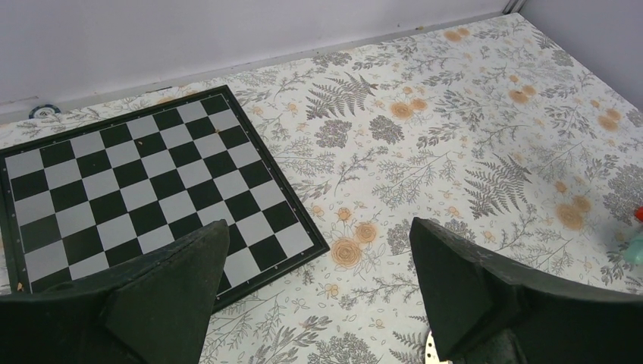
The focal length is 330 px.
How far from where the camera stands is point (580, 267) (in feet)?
1.510

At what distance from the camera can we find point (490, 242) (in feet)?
1.514

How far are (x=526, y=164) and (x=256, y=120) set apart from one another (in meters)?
0.459

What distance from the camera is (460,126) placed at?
57.8 cm

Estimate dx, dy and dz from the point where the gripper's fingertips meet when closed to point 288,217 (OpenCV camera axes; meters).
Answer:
(-0.042, 0.022, 0.268)

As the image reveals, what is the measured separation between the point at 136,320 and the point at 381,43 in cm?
70.1

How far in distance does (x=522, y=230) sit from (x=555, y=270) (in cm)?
6.6

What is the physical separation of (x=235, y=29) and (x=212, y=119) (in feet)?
0.569

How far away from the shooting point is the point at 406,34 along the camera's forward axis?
0.715 metres

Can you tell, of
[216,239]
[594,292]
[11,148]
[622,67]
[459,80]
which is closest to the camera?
[594,292]

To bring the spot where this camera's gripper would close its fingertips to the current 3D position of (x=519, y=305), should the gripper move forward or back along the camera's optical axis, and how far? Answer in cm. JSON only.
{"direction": "back", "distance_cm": 8.2}

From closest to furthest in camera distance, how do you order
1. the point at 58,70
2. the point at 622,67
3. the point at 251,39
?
the point at 58,70
the point at 251,39
the point at 622,67

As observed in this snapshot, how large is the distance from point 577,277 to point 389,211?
0.277 m

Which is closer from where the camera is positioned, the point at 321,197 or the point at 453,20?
the point at 321,197

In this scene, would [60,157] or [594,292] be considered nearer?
[594,292]

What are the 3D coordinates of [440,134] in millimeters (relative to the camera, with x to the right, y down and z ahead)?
(201, -87, 559)

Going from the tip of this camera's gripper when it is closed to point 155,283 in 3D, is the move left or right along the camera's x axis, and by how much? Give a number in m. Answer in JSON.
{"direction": "left", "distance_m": 0.043}

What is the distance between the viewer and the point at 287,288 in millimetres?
390

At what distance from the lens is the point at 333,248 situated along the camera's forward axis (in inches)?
16.75

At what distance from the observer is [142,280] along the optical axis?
0.080 metres

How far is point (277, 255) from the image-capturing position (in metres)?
0.389

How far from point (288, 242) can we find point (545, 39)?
805 millimetres

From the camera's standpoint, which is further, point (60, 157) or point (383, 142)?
point (383, 142)

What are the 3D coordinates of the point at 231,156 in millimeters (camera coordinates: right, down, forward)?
(-127, -40, 454)

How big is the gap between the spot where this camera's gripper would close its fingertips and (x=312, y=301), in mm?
266

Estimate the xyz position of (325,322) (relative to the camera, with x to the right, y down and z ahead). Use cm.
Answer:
(0.3, 15.9, 37.6)

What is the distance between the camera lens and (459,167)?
0.527 meters
